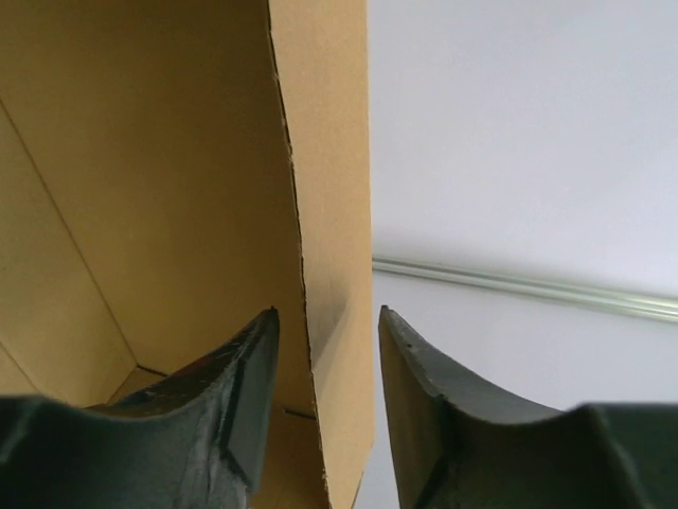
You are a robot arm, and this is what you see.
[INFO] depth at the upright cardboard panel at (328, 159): 0.114 metres
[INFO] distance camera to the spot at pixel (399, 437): 0.095 metres
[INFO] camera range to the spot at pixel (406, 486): 0.088 metres
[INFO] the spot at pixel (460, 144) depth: 0.604 metres
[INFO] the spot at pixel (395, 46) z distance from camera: 0.519 metres
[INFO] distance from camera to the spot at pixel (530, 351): 0.697 metres
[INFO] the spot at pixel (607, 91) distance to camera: 0.487 metres
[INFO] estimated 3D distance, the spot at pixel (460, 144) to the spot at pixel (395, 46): 0.169 metres
